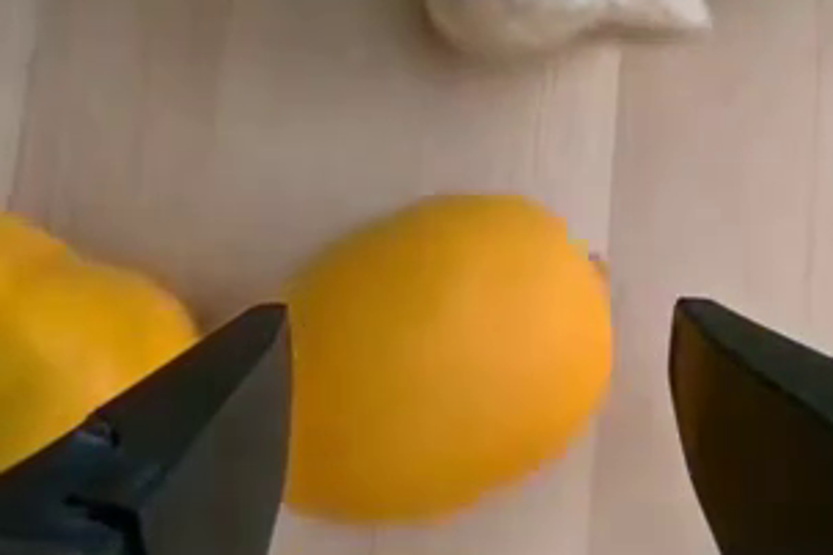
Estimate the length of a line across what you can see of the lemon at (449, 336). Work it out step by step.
Real size ≈ 5.8 cm
Opposite edges: (449, 196), (449, 515)
Size in the image = 515 - 196 = 319 px
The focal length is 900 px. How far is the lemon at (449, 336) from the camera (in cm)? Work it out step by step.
Depth = focal length · real size / size in the image = 900 · 5.8 / 319 = 16.4 cm
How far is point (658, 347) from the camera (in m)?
0.206
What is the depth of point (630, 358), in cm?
20.6
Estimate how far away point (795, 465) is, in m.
0.078
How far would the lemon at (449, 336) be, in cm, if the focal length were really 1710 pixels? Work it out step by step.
Depth = focal length · real size / size in the image = 1710 · 5.8 / 319 = 31.1 cm
